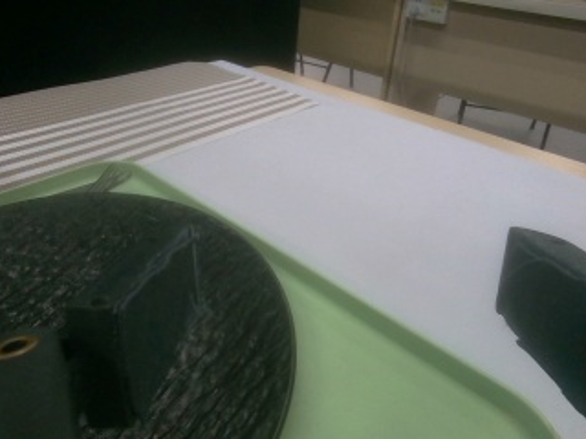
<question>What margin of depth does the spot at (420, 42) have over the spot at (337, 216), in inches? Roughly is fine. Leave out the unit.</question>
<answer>44</answer>
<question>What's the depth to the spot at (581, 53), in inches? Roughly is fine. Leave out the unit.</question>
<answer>46</answer>
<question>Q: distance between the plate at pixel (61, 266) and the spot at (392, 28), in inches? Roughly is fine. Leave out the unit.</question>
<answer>59</answer>
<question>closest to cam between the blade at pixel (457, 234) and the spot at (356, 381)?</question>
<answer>Not in frame</answer>
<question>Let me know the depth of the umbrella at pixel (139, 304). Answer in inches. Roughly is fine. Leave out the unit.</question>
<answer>Not in this picture</answer>
